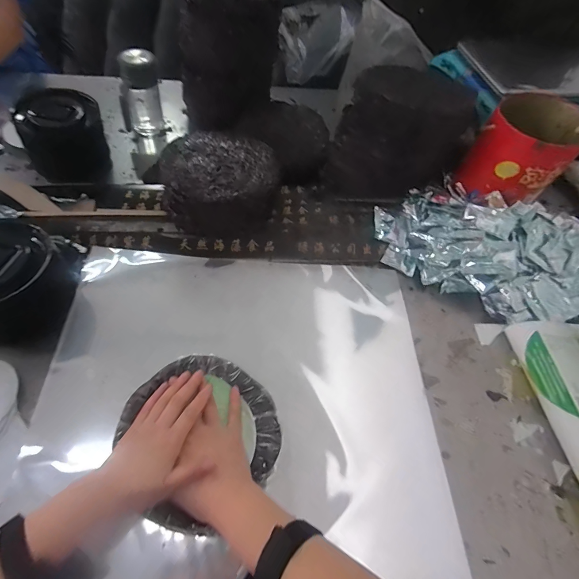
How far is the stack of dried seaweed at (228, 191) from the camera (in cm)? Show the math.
Edges: (162, 182), (281, 182)
Physical span: about 22.1 cm
Span in pixels = 281 - 162 = 119 px
Focal length: about 350 px
Depth = focal length * physical span / span in pixels = 350 * 22.1 / 119 = 65.0 cm
